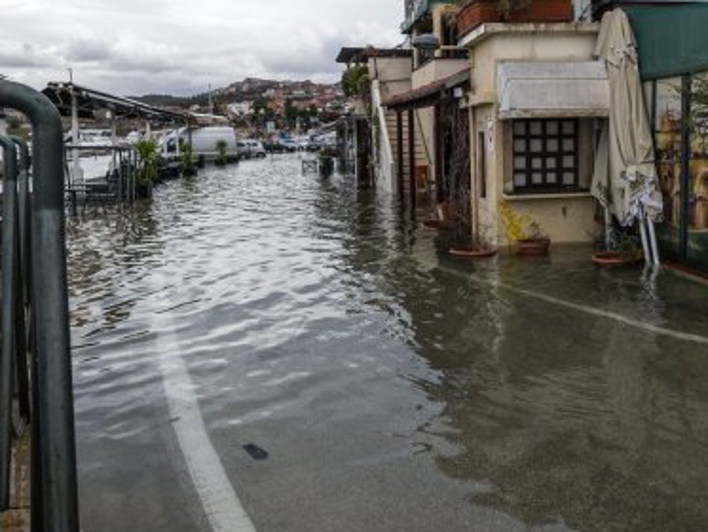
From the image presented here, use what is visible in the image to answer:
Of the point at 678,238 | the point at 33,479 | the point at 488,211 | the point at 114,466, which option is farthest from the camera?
the point at 488,211

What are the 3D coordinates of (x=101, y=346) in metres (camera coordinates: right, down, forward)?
(-2.09, 0.66, 7.23)

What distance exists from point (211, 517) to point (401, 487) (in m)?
0.92

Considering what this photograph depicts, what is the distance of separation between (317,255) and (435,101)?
15.8 feet

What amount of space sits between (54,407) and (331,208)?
56.7 feet

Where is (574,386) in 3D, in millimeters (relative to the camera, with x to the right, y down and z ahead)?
(1574, 859, 5411)

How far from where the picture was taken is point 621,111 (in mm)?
9719

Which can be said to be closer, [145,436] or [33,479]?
[33,479]

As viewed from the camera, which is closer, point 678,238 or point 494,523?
point 494,523

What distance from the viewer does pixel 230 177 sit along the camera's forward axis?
33.6m

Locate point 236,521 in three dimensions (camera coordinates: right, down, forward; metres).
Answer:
(-0.52, 1.20, 3.96)

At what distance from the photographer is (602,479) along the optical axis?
13.0ft

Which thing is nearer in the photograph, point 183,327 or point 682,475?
point 682,475

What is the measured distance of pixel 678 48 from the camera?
348 inches

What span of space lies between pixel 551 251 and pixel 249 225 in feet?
22.7

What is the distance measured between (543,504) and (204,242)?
1061cm

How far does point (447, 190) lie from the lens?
16308 millimetres

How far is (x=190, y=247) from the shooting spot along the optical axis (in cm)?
1306

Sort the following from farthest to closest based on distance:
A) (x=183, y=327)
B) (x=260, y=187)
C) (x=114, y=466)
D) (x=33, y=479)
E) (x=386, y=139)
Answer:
(x=260, y=187) > (x=386, y=139) > (x=183, y=327) > (x=114, y=466) > (x=33, y=479)

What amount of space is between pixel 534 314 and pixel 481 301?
821mm

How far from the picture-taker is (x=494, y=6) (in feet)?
35.3

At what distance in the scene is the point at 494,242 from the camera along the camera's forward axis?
11.6 meters

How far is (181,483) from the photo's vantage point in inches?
175
